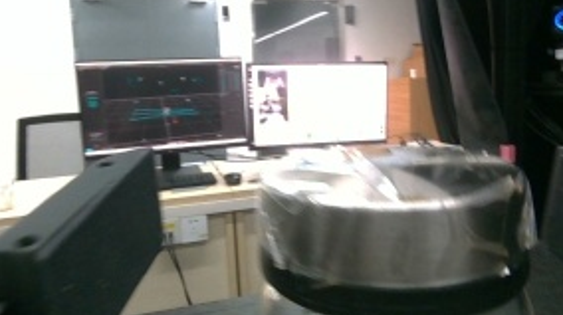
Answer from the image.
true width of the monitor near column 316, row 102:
0.33 m.
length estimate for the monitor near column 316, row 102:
0.57 m.
